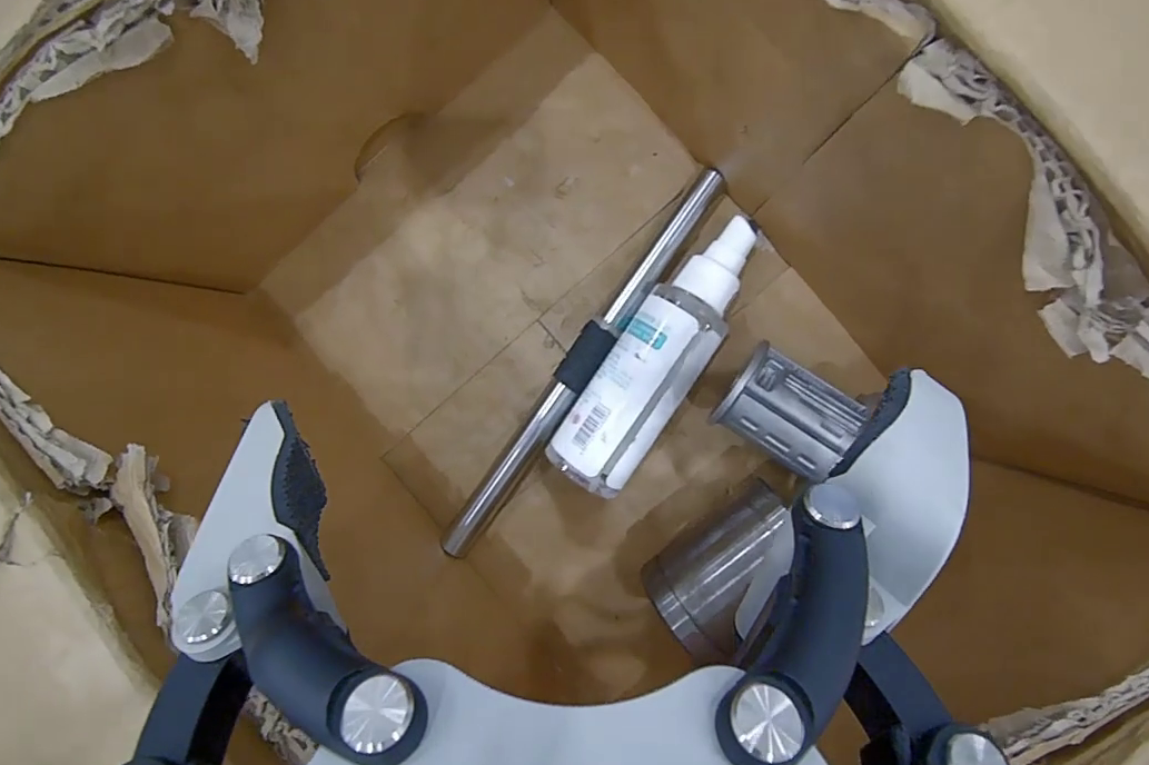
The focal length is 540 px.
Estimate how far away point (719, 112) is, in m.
0.207
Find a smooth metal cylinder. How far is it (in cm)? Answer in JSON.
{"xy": [705, 579], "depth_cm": 22.1}
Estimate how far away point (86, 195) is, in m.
0.167
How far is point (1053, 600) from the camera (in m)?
0.137
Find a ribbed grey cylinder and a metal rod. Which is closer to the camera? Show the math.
Ribbed grey cylinder: pixel (790, 410), depth ≈ 21.6 cm
Metal rod: pixel (588, 355), depth ≈ 25.3 cm
Depths: 21.6 < 25.3
Closer to the camera: ribbed grey cylinder
